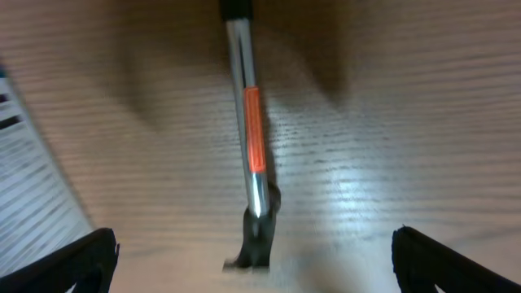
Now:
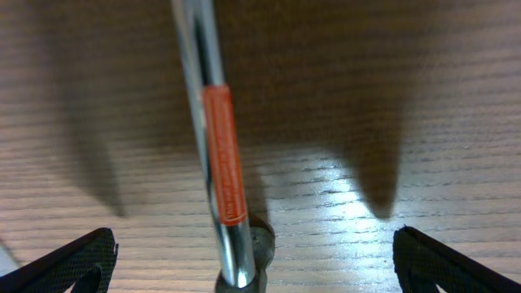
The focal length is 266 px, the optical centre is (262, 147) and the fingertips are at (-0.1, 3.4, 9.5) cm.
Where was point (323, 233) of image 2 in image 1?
[316, 192]
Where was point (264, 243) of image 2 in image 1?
[274, 198]
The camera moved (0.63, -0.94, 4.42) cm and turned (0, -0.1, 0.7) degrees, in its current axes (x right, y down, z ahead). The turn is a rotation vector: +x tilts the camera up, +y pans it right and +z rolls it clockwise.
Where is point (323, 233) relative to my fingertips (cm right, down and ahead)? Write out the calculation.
Same point in image 1: (316, 192)
Lens distortion: small
Corrected for the turn = (316, 192) rotated by (0, 0.1, -0.7) degrees = (317, 191)
Shift in y = 191 - 233 = -42 px
Pixels from centre = 191 - 147 = 44 px
Depth = (focal length * move down - pixels from centre * move ahead) / shift = (266 * (-0.94) - 44 * 4.42) / (-42) = (-250.04 - 194.48) / (-42) = -444.52 / (-42) = 10.6 cm
Right of the camera = (x - centre x) * depth / focal length = (323 - 262) * 10.6 / 266 = 2.4 cm
Down from the camera = (y - centre y) * depth / focal length = (233 - 147) * 10.6 / 266 = 3.4 cm
Offset = (right, down, depth) - fingertips = (2.4, 3.4, 10.6) - (-0.1, 3.4, 9.5) = (2.5, 0.0, 1.1) cm
Is that point where the fingertips would close? maybe
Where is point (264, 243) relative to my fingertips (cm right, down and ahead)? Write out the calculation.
Same point in image 1: (274, 198)
Lens distortion: small
Corrected for the turn = (274, 198) rotated by (0, 0.1, -0.7) degrees = (275, 198)
Shift in y = 198 - 243 = -45 px
Pixels from centre = 198 - 147 = 51 px
Depth = (focal length * move down - pixels from centre * move ahead) / shift = (266 * (-0.94) - 51 * 4.42) / (-45) = (-250.04 - 225.42) / (-45) = -475.46 / (-45) = 10.6 cm
Right of the camera = (x - centre x) * depth / focal length = (264 - 262) * 10.6 / 266 = 0.1 cm
Down from the camera = (y - centre y) * depth / focal length = (243 - 147) * 10.6 / 266 = 3.8 cm
Offset = (right, down, depth) - fingertips = (0.1, 3.8, 10.6) - (-0.1, 3.4, 9.5) = (0.2, 0.4, 1.1) cm
Is that point where the fingertips would close? maybe
